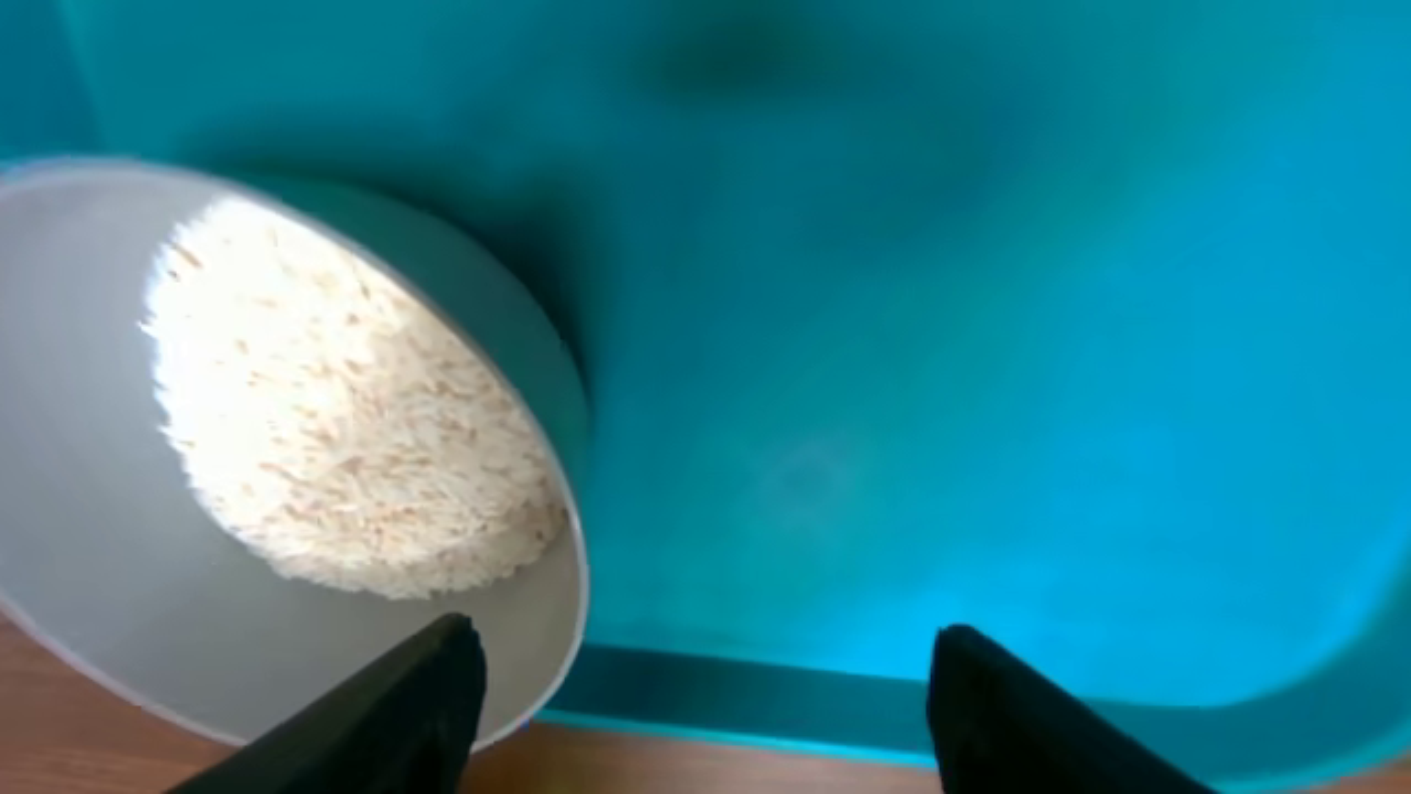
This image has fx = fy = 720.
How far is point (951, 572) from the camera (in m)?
0.17
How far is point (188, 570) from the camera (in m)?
0.16
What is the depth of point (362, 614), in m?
0.17
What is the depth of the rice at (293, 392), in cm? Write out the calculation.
True size: about 9.3 cm
Endpoints: (153, 277), (511, 570)
Size in the image = sqrt((511 - 153)^2 + (570 - 277)^2) = 463 px
Distance = focal length * true size / size in the image = 720 * 9.3 / 463 = 14.5 cm
